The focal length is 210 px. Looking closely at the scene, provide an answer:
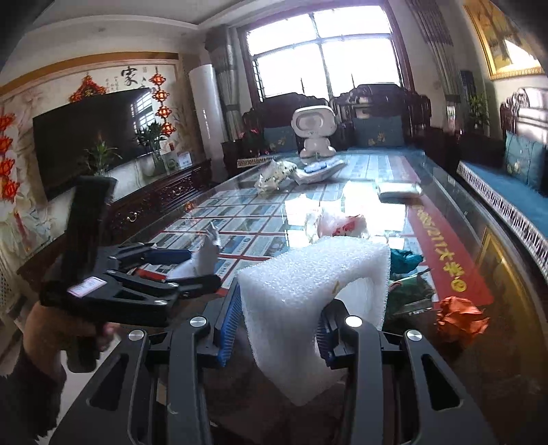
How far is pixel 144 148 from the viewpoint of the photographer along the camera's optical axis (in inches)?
73.58

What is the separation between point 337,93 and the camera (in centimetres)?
195.0

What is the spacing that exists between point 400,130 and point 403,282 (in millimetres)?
2085

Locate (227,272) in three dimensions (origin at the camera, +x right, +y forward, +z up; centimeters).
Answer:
(-7.3, 32.8, -6.9)

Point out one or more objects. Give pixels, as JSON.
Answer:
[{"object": "black wall-mounted television", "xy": [82, 137]}]

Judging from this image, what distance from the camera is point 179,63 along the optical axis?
1.989m

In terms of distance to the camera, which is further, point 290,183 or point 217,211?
point 290,183

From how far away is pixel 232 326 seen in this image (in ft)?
0.293

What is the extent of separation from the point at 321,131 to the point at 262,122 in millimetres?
1505

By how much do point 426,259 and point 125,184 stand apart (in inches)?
92.68

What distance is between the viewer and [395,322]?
0.186 meters

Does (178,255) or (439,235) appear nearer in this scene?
(178,255)

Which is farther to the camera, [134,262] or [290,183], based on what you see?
[290,183]

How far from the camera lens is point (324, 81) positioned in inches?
76.28

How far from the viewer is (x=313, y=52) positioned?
1788 mm

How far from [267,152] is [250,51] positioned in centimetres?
152.2

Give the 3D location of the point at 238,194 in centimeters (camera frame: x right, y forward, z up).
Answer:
(-11.8, 71.2, 12.1)

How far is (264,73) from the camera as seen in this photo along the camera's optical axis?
216.1 cm
